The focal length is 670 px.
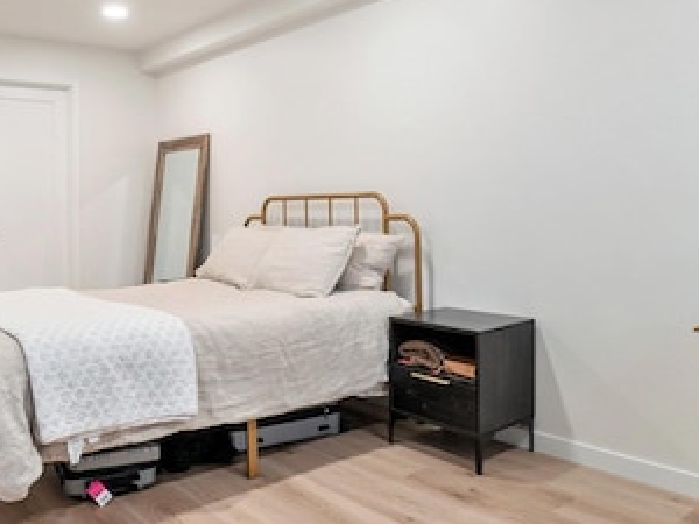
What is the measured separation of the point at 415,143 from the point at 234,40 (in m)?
1.86

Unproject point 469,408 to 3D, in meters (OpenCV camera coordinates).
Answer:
(0.50, 0.62, 3.01)

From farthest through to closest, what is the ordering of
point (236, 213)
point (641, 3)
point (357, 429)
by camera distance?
point (236, 213) → point (357, 429) → point (641, 3)

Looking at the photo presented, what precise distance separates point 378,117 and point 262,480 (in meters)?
2.06

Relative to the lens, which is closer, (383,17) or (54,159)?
(383,17)

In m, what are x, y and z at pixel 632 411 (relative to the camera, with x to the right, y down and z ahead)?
(1.15, 0.60, 2.96)

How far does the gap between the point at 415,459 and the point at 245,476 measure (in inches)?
30.8

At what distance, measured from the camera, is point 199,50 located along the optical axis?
16.3 feet

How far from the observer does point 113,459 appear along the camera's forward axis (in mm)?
2654

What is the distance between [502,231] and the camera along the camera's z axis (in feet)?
10.9

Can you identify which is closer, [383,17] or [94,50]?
[383,17]

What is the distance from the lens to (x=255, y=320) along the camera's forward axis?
2.95 meters

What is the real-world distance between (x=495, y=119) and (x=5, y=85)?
3960 mm

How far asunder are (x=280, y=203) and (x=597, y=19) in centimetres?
232

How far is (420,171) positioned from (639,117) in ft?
3.76

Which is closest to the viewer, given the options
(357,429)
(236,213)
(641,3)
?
(641,3)

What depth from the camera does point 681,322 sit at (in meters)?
2.78

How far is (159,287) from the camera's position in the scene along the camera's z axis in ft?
12.6

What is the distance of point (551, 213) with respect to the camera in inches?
124

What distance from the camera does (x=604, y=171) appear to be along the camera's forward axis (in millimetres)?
2950

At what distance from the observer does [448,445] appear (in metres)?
3.37

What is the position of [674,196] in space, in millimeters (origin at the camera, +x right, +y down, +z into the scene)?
(1261, -270, 2771)

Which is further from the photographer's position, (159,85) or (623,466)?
(159,85)
